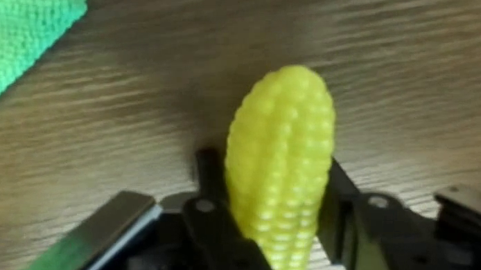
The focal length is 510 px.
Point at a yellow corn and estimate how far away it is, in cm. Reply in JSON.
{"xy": [279, 149], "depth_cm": 14.0}
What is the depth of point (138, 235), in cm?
11.3
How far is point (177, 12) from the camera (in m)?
0.15
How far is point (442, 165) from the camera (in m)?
0.18
